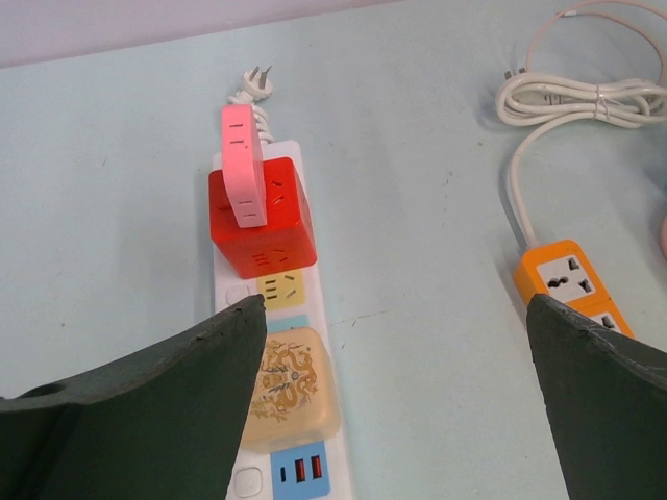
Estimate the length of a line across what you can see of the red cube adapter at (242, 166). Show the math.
Real span: about 7.3 cm
Endpoints: (237, 104), (247, 227)
Span in the image = sqrt((247 - 237)^2 + (227 - 104)^2) = 123 px
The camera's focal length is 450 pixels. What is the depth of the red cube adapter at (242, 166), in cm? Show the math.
Distance from the camera = focal length * real span / span in the image = 450 * 7.3 / 123 = 26.7 cm
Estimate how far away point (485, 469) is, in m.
0.298
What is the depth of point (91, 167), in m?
0.428
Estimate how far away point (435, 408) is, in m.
0.317
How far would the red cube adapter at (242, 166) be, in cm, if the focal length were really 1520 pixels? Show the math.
Distance from the camera = focal length * real span / span in the image = 1520 * 7.3 / 123 = 90.2 cm
